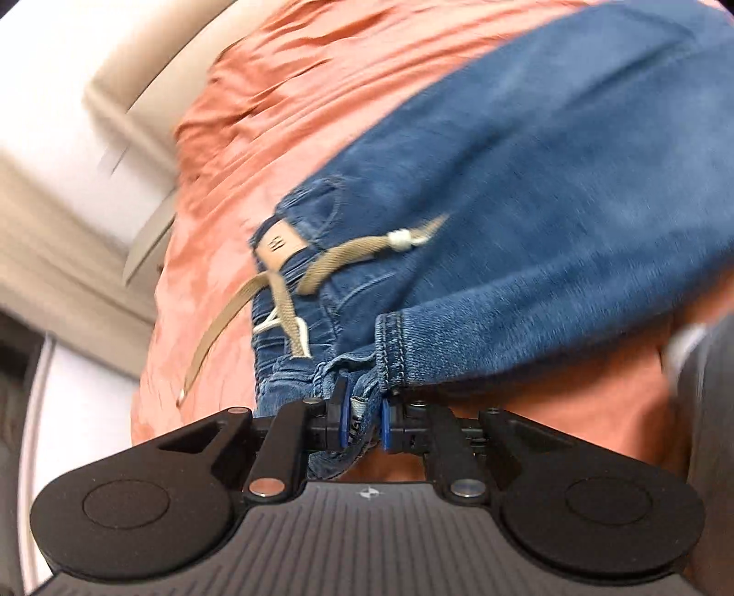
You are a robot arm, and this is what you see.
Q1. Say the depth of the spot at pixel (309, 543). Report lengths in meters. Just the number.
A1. 0.046

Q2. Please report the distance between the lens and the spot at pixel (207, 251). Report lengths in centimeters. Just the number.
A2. 44.4

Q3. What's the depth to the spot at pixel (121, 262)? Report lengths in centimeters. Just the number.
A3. 122.6

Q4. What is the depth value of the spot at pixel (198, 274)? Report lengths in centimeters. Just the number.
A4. 42.2

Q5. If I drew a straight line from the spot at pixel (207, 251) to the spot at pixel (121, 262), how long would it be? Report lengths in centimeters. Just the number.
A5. 119.1

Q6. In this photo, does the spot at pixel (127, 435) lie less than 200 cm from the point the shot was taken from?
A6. yes

